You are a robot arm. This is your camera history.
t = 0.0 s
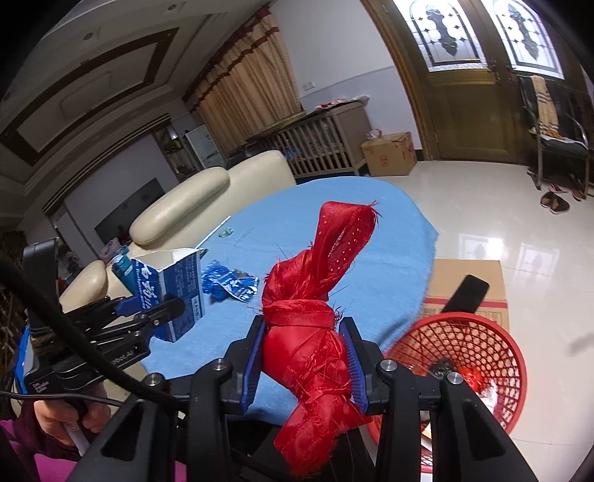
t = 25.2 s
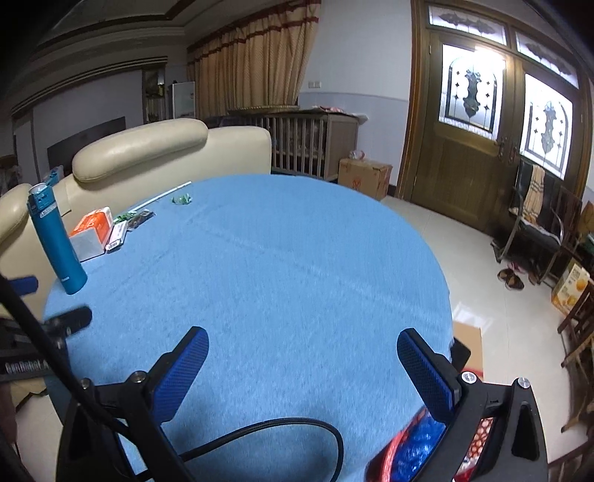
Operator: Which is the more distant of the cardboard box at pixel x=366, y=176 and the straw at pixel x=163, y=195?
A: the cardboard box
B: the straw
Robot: A
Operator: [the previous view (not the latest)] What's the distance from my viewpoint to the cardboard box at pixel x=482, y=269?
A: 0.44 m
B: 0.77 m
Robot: A
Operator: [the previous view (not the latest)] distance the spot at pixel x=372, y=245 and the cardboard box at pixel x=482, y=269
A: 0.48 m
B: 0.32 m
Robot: B
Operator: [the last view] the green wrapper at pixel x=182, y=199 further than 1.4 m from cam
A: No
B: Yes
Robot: A
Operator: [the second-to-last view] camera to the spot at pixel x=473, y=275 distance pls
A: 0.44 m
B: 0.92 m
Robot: A
